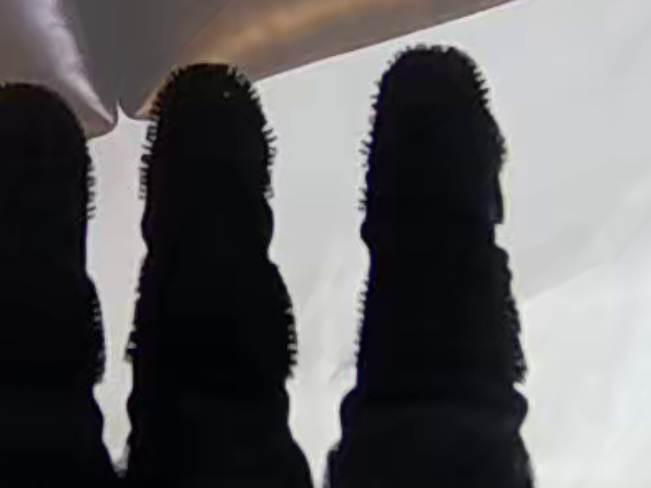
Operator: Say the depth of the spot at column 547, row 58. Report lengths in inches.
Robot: Approx. 23.2 inches.
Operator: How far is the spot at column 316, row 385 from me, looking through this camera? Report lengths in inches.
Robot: Approx. 23.0 inches.
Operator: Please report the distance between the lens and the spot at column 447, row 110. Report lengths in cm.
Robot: Approx. 12.9 centimeters.
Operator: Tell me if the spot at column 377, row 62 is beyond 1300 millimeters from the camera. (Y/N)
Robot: N.
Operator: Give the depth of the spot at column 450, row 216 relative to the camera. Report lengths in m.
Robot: Approx. 0.128 meters.
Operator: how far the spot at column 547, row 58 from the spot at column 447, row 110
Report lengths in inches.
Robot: Approx. 19.2 inches.
